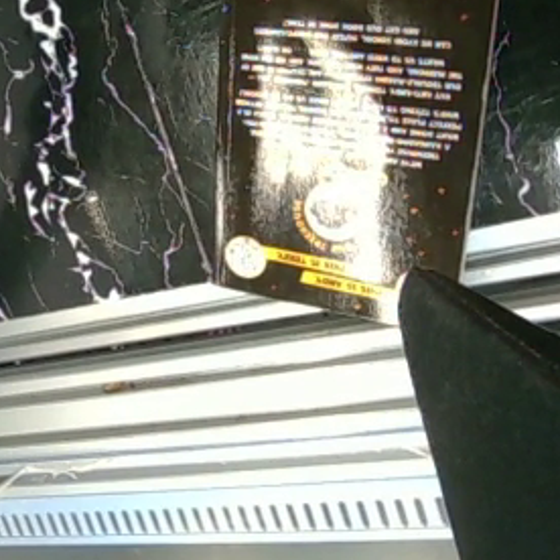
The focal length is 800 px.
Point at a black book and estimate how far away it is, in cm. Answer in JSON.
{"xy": [362, 11], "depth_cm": 36.3}
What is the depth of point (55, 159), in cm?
48.0
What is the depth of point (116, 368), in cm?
50.4
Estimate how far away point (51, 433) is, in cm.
54.2
